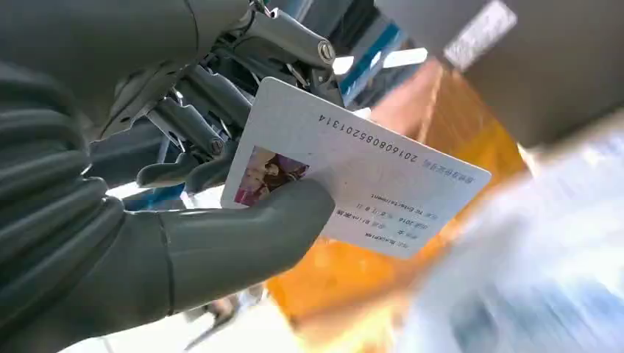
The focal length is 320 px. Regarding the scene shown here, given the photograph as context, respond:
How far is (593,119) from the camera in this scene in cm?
31.7

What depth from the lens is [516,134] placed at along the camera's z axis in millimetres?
355
